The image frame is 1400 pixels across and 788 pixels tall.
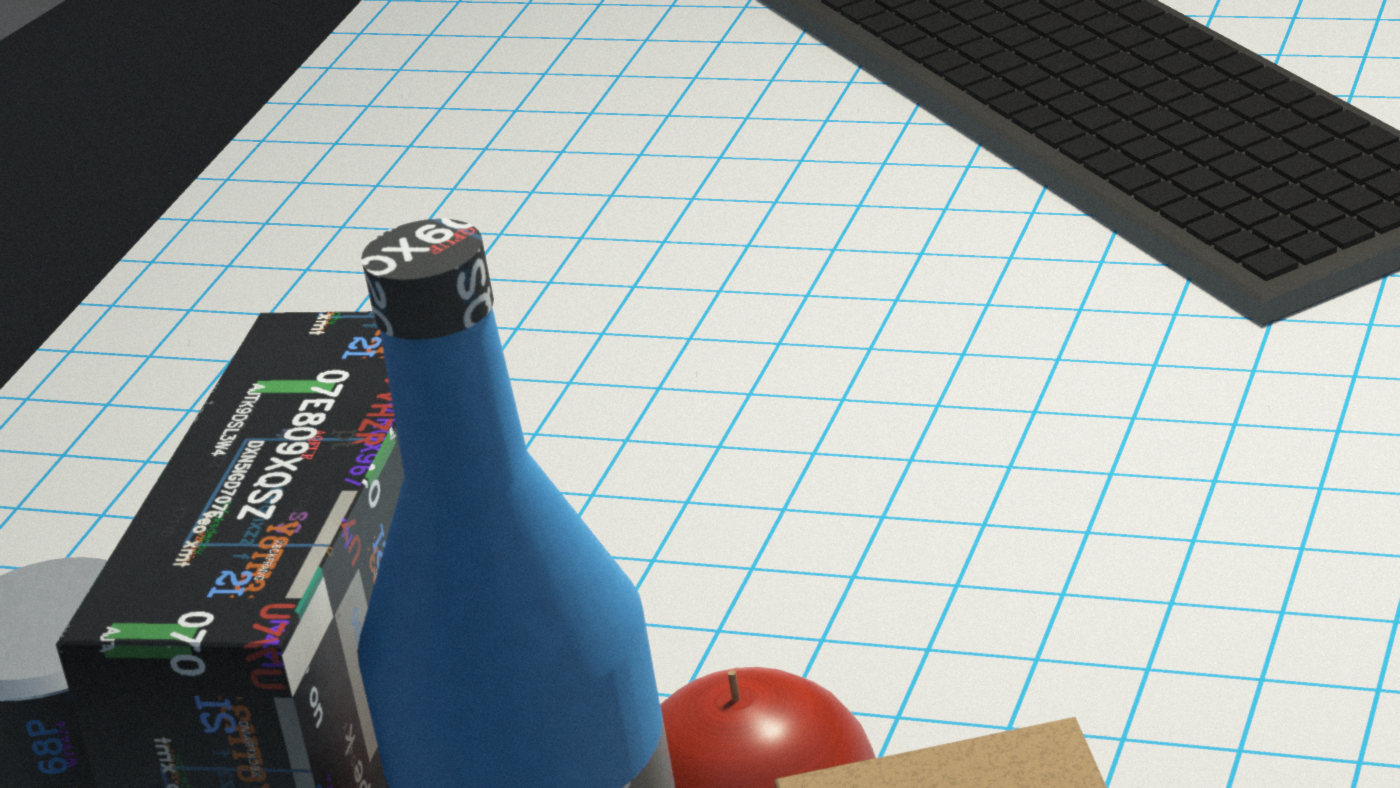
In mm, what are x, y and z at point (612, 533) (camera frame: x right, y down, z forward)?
(-33, 53, 1221)

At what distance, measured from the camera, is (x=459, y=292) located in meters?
0.78

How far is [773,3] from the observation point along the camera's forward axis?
1.60m

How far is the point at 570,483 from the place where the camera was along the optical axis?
4.116 feet

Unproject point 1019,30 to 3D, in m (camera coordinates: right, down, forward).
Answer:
(0.149, -0.169, 1.505)

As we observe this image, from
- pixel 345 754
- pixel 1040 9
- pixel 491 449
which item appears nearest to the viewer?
pixel 491 449

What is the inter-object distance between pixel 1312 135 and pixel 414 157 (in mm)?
418

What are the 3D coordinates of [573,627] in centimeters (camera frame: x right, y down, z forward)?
(-3.2, 5.9, 82.1)

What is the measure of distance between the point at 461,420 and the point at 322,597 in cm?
8.8

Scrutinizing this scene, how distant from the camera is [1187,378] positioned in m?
1.26

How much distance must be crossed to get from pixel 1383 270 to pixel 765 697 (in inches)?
16.66

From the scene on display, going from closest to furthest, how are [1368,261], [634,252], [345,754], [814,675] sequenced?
1. [345,754]
2. [814,675]
3. [1368,261]
4. [634,252]

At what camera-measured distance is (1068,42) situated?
1.49 meters

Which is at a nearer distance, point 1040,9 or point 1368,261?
point 1368,261

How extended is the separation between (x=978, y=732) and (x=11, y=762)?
0.32 metres

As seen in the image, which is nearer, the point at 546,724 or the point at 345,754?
the point at 546,724

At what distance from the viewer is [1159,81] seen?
4.733 feet

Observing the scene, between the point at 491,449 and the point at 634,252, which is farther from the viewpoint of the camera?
the point at 634,252

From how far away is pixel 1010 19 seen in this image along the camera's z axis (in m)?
1.52

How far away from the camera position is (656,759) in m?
0.86

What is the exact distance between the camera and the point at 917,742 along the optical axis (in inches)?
42.79

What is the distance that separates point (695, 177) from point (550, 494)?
64.8 centimetres

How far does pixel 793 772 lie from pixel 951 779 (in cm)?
6.6
